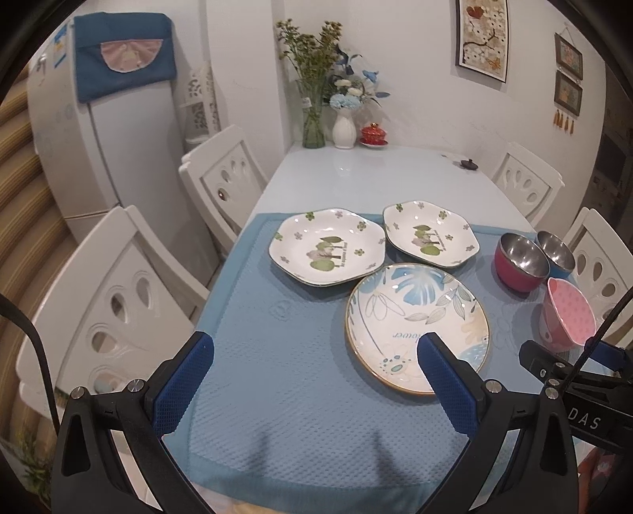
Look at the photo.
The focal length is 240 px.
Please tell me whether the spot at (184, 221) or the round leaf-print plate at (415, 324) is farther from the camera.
the spot at (184, 221)
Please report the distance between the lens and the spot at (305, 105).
71.9 centimeters
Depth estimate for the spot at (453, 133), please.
78.1 centimeters
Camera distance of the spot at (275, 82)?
60.9 centimeters
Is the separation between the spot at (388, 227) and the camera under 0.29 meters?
no
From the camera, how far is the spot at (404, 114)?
77.1 centimeters
